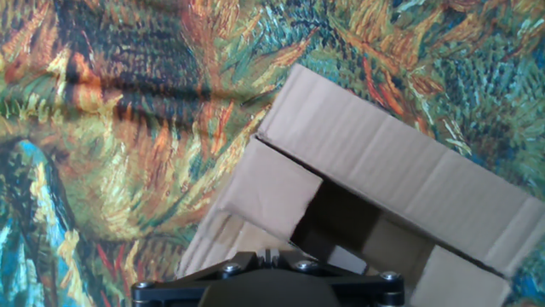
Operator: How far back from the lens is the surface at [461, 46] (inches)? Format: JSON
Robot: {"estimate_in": 16.3}
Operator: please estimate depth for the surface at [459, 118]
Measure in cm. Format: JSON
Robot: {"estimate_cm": 41.3}
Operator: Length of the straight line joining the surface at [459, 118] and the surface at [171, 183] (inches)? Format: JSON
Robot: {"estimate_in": 12.3}
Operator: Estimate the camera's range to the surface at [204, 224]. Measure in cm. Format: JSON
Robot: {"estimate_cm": 26.1}
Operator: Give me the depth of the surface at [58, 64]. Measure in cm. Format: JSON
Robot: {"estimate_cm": 39.2}
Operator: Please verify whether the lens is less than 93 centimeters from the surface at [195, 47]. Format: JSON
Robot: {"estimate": true}
